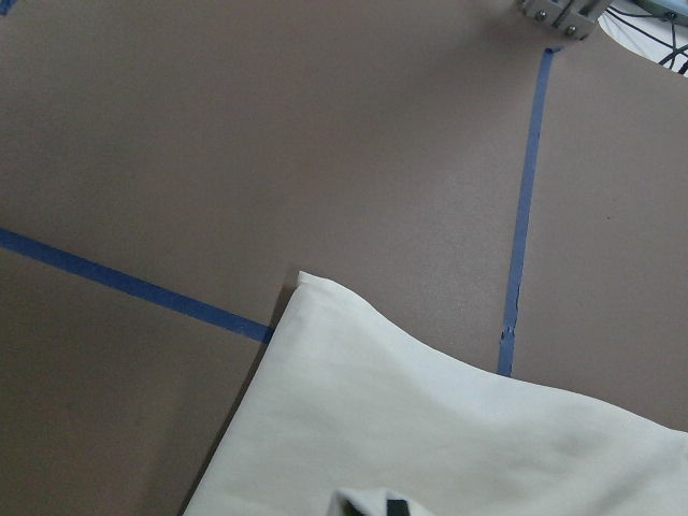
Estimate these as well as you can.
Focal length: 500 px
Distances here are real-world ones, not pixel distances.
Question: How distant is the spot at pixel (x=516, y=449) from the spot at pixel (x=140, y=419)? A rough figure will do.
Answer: approx 217 millimetres

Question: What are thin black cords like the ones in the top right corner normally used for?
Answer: Carrying power or signals

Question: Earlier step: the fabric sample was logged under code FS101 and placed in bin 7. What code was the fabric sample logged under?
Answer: FS101

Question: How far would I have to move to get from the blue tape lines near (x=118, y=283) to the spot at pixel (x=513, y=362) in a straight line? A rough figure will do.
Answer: My estimate is 251 millimetres.

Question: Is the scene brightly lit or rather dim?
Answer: It is rather dim, with soft shadows across the brown surface.

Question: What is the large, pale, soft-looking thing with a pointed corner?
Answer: A white cloth

